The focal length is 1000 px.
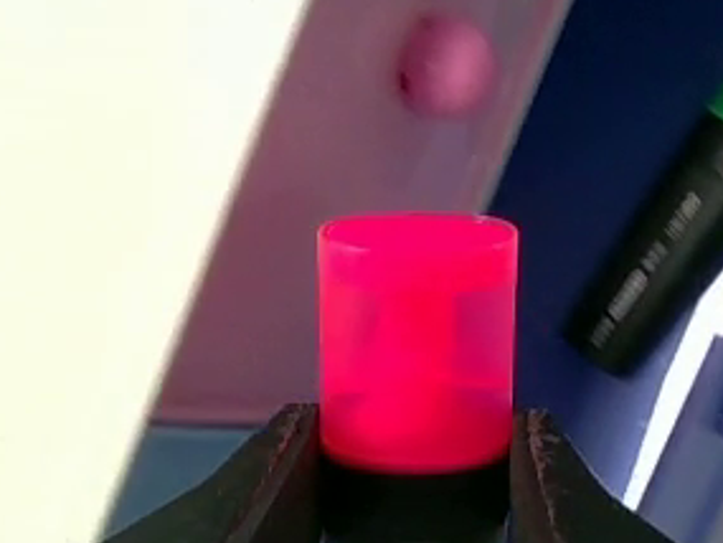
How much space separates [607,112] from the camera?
292mm

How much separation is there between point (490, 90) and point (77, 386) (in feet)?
0.333

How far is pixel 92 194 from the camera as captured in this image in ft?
0.579

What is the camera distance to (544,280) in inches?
11.60

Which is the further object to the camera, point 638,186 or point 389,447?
point 638,186

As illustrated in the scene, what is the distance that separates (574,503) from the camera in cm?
10.1

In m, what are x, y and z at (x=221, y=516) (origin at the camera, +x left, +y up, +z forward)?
(0.014, -0.025, 0.101)

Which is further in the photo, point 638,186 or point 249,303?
point 638,186

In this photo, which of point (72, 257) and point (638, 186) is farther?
point (638, 186)

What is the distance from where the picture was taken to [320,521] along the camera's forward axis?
0.136m

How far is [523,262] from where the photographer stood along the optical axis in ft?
0.981

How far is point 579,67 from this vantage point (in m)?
0.299

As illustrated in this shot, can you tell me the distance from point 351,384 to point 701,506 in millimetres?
149

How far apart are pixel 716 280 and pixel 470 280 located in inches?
6.57

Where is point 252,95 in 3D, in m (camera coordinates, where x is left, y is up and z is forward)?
(0.017, 0.028, 0.161)

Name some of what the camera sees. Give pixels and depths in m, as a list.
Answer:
- pink marker (414, 374): 0.127 m
- green marker (701, 199): 0.256 m
- white organiser (19, 85): 0.191 m

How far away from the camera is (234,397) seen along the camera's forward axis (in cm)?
17.9

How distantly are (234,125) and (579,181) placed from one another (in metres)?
0.157
